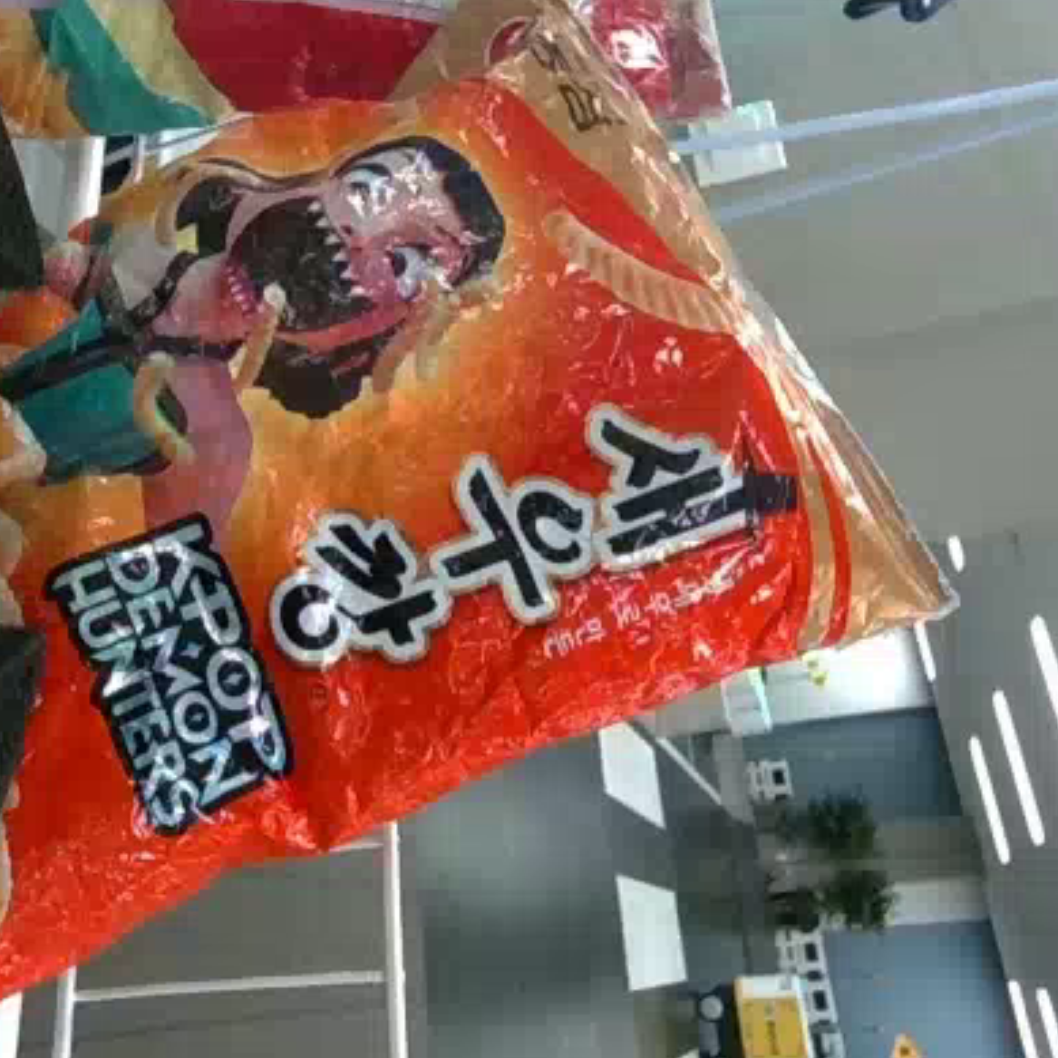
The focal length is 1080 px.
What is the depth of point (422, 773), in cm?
19.9
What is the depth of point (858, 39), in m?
1.455
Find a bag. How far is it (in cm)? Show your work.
Location: (401, 452)
Edges: (117, 194), (396, 817)
Size in the image = √((396 − 117)² + (817 − 194)²) = 683 px
True size ≈ 13.1 cm
Distance = focal length × true size ÷ size in the image = 1080 × 13.1 ÷ 683 = 20.7 cm
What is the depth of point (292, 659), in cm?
19.7
